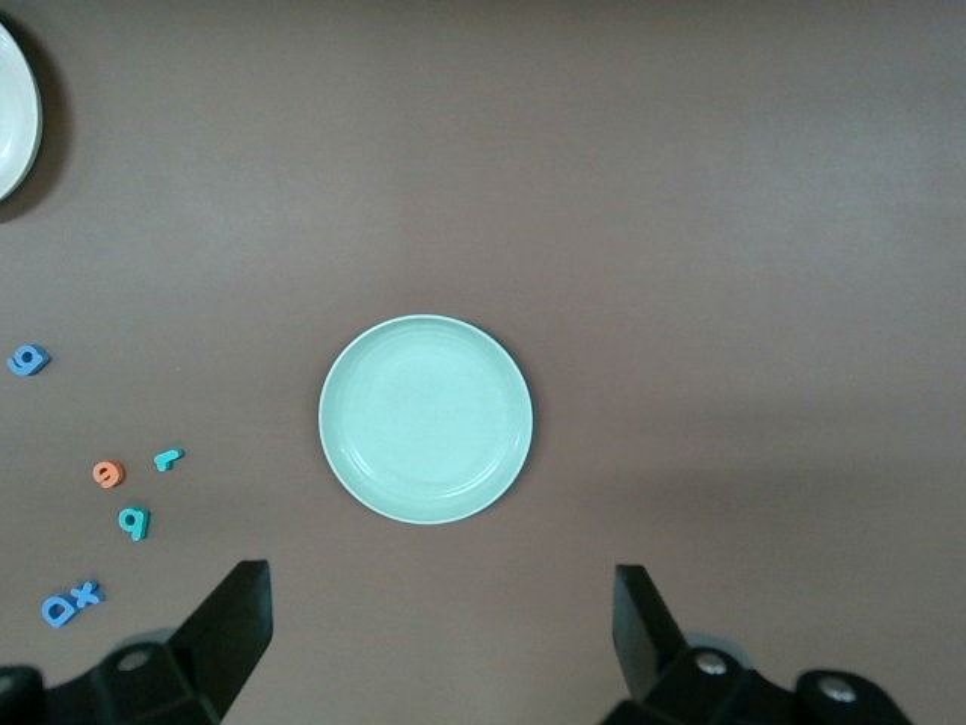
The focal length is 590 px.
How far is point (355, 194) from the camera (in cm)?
54.0
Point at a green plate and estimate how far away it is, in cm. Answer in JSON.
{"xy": [424, 407], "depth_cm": 55.8}
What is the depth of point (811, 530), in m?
0.568
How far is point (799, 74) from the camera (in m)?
0.517
